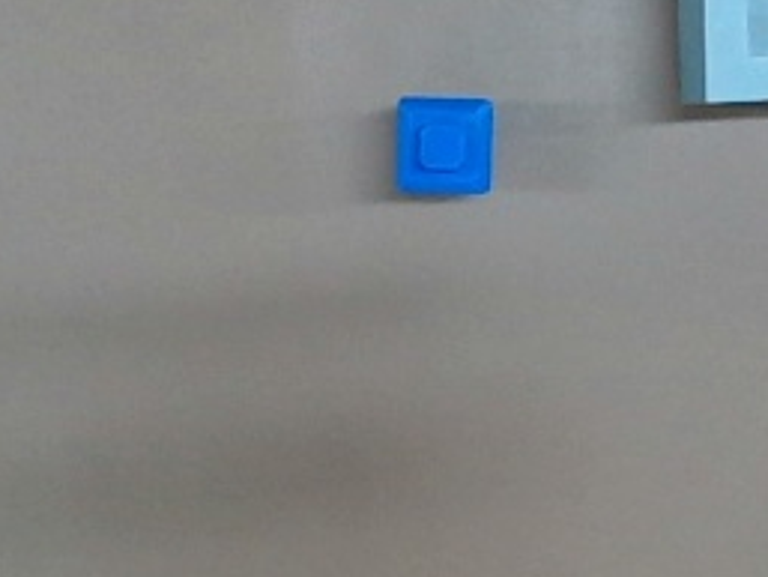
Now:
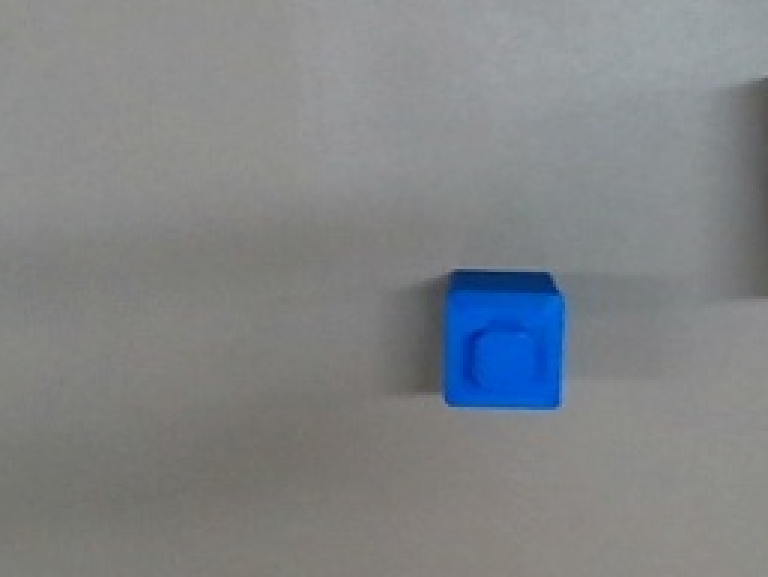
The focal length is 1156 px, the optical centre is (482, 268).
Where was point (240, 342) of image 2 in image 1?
[236, 158]
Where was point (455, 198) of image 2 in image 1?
[412, 37]
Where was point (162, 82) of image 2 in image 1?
out of view
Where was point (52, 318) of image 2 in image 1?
[81, 138]
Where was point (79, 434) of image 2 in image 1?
[103, 236]
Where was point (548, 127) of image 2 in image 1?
out of view
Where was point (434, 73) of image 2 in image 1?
out of view
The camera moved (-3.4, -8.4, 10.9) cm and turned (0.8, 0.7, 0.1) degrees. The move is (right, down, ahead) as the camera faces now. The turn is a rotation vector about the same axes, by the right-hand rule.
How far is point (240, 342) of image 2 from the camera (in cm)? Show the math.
In image 1: (236, 158)
Lens distortion: small
With the camera's turn undone = (236, 158) rotated by (-0.8, -0.7, -0.1) degrees = (221, 174)
Disparity in y = 174 - 342 = -168 px
Pixels from centre = 174 - 268 = -94 px
Depth = (focal length × move down - pixels from centre × move ahead) / disparity = (1156 × (-8.4) - (-94) × 10.9) / (-168) = (-9710.4 - (-1024.6)) / (-168) = -8685.8 / (-168) = 51.7 cm
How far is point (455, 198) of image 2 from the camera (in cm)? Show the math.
In image 1: (412, 37)
Lens distortion: small
With the camera's turn undone = (412, 37) rotated by (-0.8, -0.7, -0.1) degrees = (398, 54)
Disparity in y = 54 - 198 = -144 px
Pixels from centre = 54 - 268 = -214 px
Depth = (focal length × move down - pixels from centre × move ahead) / disparity = (1156 × (-8.4) - (-214) × 10.9) / (-144) = (-9710.4 - (-2332.6)) / (-144) = -7377.8 / (-144) = 51.2 cm
